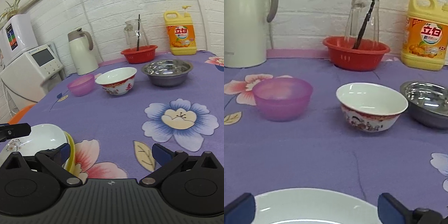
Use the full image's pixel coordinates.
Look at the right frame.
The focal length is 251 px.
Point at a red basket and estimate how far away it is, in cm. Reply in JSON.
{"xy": [355, 53], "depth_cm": 59.4}
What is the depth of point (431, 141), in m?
0.385
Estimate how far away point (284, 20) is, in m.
0.700
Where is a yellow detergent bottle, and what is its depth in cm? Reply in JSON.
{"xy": [428, 33], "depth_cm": 66.5}
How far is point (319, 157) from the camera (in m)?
0.333
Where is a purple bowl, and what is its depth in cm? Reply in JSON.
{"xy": [282, 103], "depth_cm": 37.2}
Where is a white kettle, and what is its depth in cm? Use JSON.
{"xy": [245, 21], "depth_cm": 56.2}
